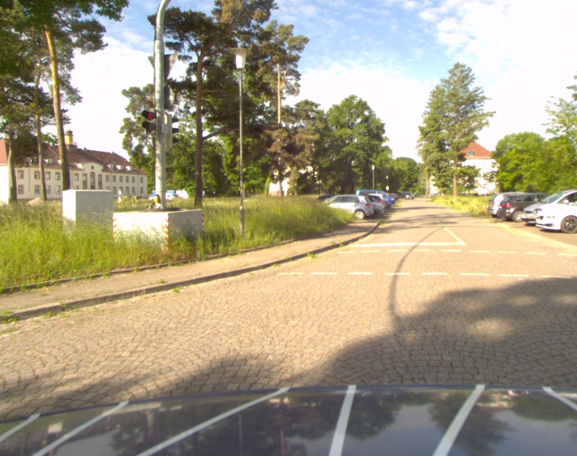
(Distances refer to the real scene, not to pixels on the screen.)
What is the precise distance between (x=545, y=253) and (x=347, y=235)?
22.6 feet

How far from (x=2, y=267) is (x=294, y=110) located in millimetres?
65688

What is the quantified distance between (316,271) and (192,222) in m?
3.33

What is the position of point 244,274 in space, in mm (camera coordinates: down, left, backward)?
(951, 819, -8353)

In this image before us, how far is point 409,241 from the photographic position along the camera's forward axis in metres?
12.4

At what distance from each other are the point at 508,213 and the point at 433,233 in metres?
6.49

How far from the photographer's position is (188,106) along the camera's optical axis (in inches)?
1039

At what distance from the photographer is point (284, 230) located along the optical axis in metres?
12.7

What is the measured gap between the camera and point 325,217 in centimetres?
1566

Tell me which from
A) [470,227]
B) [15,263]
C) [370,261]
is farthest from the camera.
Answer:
[470,227]

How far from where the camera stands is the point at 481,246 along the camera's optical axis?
1058 centimetres

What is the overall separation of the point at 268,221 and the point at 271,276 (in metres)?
4.30

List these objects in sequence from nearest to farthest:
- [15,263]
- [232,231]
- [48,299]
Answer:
[48,299]
[15,263]
[232,231]

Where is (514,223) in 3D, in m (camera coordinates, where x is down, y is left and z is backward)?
(-0.16, -11.34, -17.37)

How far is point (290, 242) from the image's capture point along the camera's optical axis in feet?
39.6

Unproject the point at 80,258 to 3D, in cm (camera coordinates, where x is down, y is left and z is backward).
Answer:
(54, 379, -803)

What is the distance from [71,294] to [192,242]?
2.78 metres

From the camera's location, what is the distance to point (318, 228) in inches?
552

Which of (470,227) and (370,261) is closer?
(370,261)

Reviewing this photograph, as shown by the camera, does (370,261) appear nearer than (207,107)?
Yes

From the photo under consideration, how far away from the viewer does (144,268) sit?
850 centimetres

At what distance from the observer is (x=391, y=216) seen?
25.5m

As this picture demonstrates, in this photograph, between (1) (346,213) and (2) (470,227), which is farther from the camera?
(1) (346,213)
